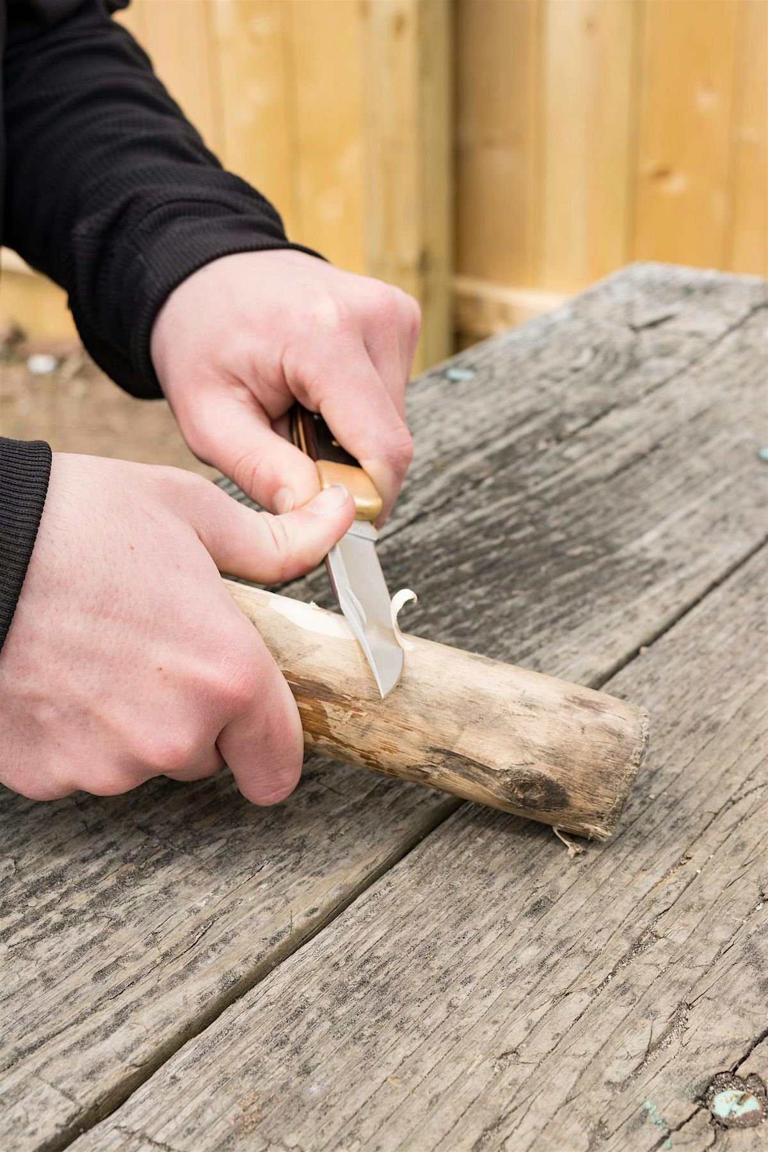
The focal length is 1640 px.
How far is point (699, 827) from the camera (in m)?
0.565
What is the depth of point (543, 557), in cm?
71.6
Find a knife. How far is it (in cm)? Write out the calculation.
Position in the image: (355, 550)
Edges: (318, 414), (392, 688)
Apparent size = √((392 − 318)² + (688 − 414)²) = 284 px
Actual size ≈ 10.3 cm
Distance = focal length × actual size ÷ apparent size = 1640 × 10.3 ÷ 284 = 59.5 cm
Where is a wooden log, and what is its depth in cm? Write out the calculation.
Position in the image: (457, 719)
Edges: (229, 591), (630, 784)
Apparent size = √((630 − 229)² + (784 − 591)²) = 445 px
Actual size ≈ 15.1 cm
Distance = focal length × actual size ÷ apparent size = 1640 × 15.1 ÷ 445 = 55.6 cm
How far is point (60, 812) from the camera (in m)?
0.572
